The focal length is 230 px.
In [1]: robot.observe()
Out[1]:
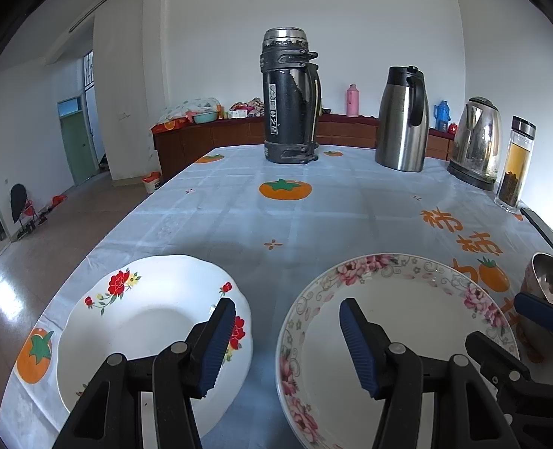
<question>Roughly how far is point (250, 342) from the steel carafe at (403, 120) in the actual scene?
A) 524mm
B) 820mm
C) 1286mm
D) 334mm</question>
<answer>A</answer>
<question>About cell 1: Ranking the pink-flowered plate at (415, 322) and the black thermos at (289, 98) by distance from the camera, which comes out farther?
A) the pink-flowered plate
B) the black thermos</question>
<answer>B</answer>
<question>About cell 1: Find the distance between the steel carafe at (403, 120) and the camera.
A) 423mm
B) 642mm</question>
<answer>A</answer>
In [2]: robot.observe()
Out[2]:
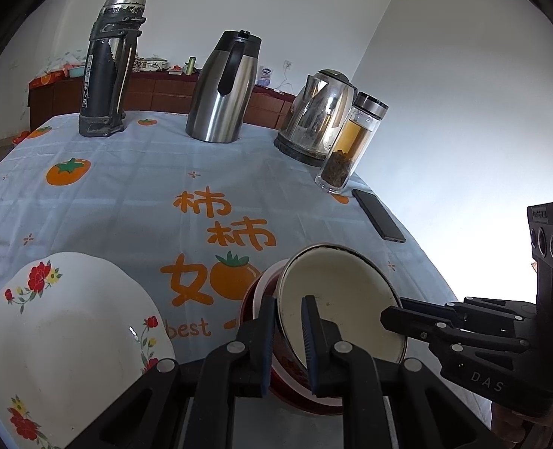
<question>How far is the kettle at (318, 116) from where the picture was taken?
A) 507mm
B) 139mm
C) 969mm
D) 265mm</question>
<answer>A</answer>
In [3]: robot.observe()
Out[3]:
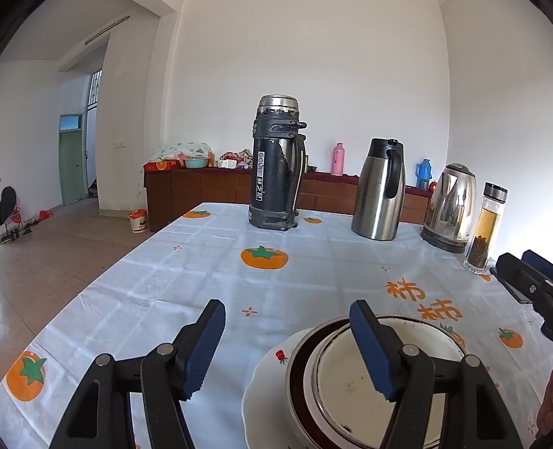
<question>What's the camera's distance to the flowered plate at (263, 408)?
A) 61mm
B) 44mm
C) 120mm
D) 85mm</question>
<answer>C</answer>
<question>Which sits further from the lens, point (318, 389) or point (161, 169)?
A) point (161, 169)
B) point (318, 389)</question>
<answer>A</answer>
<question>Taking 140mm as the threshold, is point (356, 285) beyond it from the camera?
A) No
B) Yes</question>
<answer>B</answer>
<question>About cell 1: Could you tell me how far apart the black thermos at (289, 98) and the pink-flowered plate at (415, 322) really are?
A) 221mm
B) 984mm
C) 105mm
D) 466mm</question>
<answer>D</answer>
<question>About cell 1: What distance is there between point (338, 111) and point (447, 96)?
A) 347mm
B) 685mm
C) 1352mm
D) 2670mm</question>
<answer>C</answer>
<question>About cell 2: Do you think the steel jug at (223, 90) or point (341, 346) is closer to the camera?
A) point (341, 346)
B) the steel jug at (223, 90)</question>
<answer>A</answer>
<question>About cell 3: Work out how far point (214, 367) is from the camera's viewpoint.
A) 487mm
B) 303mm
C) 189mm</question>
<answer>C</answer>
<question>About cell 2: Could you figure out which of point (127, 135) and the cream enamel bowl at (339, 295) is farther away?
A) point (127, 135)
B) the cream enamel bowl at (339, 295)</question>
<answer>A</answer>
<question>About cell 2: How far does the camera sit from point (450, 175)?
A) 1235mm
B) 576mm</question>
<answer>A</answer>
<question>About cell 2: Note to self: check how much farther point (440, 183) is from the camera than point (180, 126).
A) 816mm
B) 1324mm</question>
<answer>A</answer>
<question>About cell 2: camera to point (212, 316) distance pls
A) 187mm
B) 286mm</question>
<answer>A</answer>
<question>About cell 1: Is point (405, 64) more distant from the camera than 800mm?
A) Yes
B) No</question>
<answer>A</answer>
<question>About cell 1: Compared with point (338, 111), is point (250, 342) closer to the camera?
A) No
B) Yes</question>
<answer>B</answer>
